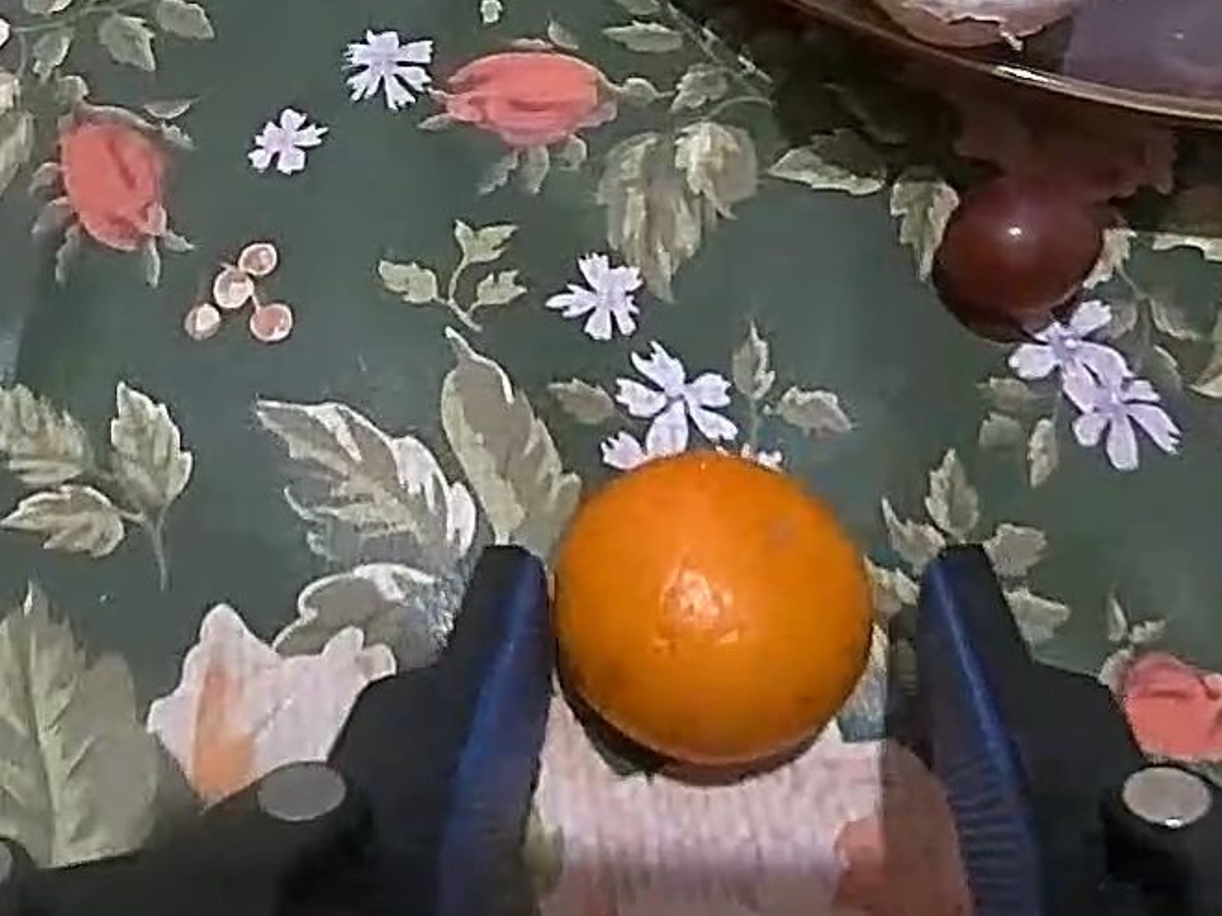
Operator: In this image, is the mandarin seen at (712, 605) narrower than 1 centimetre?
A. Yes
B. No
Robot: B.
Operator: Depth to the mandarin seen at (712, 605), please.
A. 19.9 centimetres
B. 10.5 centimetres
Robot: B.
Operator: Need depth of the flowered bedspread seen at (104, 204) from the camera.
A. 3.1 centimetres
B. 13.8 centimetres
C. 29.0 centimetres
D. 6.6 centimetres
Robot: B.
